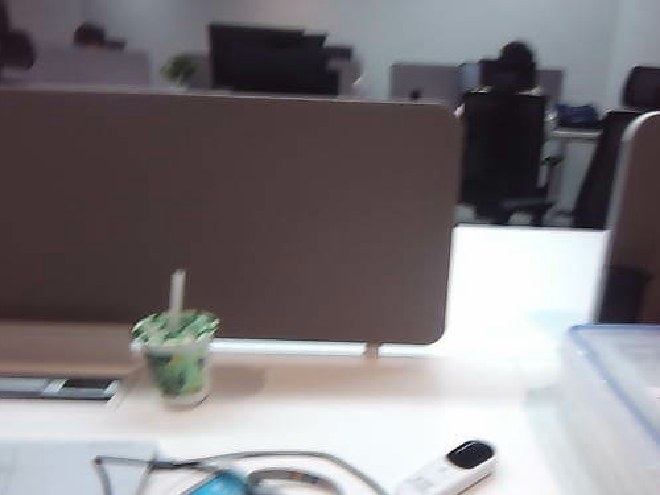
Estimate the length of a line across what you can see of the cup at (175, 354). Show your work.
Actual size ≈ 9.2 cm
Edge pixels: (175, 328), (175, 404)
Apparent size = 404 - 328 = 76 px
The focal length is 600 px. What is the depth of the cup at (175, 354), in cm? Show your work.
Distance = focal length × actual size / apparent size = 600 × 9.2 / 76 = 72.6 cm
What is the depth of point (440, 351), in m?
0.875
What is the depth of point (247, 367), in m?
0.808
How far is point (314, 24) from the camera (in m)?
4.412
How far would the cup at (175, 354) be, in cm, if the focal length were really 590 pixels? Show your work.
Distance = focal length × actual size / apparent size = 590 × 9.2 / 76 = 71.4 cm
